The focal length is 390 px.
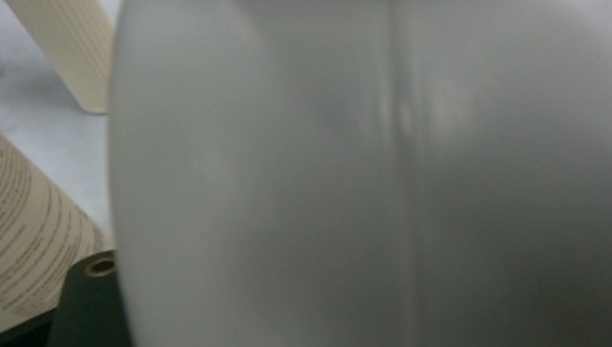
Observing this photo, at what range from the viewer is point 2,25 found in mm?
409

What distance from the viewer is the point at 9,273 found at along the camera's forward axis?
15.8 centimetres

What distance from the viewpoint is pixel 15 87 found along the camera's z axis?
34.7 centimetres

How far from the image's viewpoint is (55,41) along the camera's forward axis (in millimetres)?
259

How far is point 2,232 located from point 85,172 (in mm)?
141

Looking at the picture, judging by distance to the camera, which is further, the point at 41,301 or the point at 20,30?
the point at 20,30

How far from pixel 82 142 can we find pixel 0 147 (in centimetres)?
16.0

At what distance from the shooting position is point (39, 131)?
311 mm

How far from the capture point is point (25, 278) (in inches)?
6.51

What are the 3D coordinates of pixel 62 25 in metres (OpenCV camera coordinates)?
(-0.161, -0.098, 0.253)

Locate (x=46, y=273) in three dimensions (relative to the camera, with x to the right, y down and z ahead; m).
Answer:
(-0.116, 0.045, 0.174)

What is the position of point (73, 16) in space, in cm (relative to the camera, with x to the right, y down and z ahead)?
(-15.4, -10.4, 25.3)

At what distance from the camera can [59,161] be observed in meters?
0.291

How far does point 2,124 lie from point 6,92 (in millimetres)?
43

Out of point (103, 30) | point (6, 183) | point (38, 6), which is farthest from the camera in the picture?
point (103, 30)

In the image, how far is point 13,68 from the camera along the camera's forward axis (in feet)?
1.197

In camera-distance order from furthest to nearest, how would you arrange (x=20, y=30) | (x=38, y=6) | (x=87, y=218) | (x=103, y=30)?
1. (x=20, y=30)
2. (x=103, y=30)
3. (x=38, y=6)
4. (x=87, y=218)

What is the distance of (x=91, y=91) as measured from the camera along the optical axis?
0.297 meters

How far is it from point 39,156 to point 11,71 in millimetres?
129

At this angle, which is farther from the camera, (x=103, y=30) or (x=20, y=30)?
(x=20, y=30)

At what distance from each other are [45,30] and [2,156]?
0.144m

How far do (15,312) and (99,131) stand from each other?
0.556 feet
